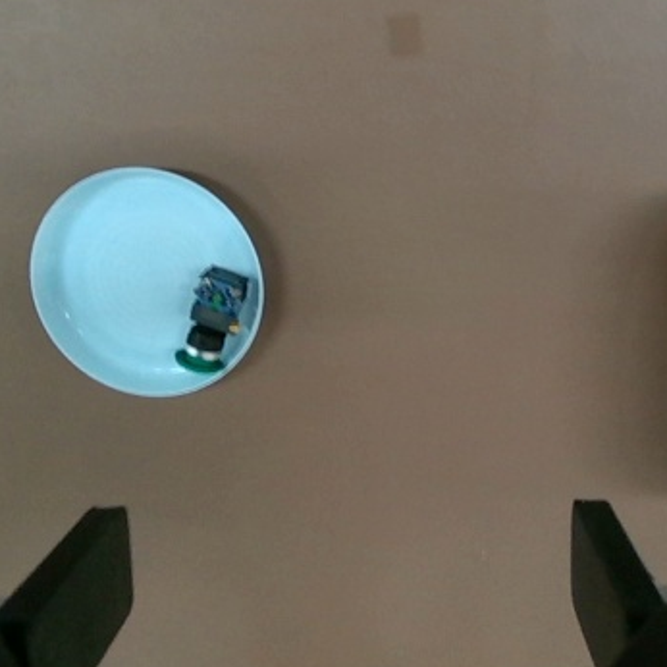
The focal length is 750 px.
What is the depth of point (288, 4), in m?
0.548
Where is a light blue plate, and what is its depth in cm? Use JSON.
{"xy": [124, 243], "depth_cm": 59.1}
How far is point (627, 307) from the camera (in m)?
0.581
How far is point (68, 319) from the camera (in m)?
0.602
